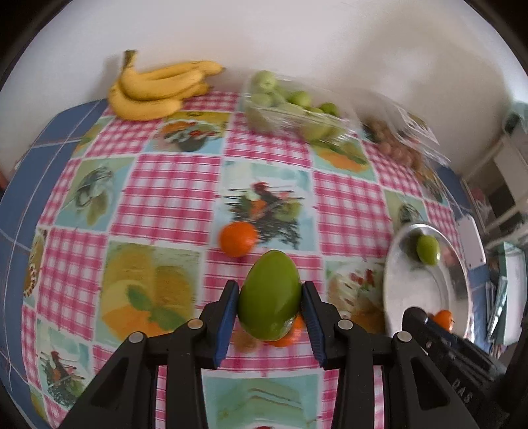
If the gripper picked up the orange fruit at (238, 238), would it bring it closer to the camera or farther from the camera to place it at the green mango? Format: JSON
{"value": "closer"}
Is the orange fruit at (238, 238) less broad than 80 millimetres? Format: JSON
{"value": true}
